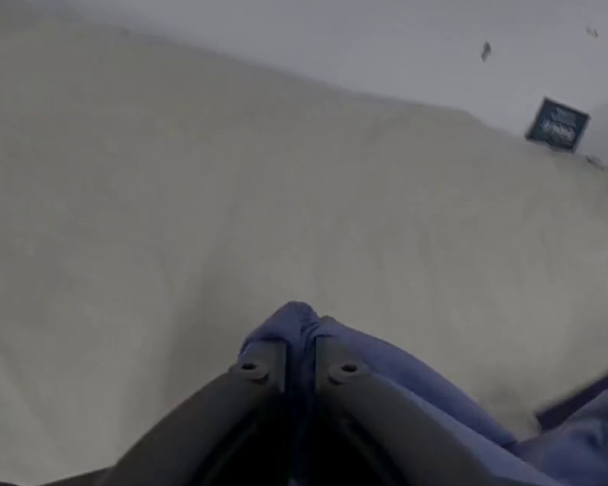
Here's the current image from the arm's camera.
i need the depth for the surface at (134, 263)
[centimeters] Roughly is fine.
roughly 44 cm
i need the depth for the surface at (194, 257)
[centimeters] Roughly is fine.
roughly 47 cm
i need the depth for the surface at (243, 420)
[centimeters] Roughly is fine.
roughly 8 cm
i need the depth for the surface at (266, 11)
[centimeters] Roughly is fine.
roughly 88 cm
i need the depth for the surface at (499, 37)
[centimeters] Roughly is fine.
roughly 89 cm
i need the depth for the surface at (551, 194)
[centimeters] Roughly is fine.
roughly 81 cm
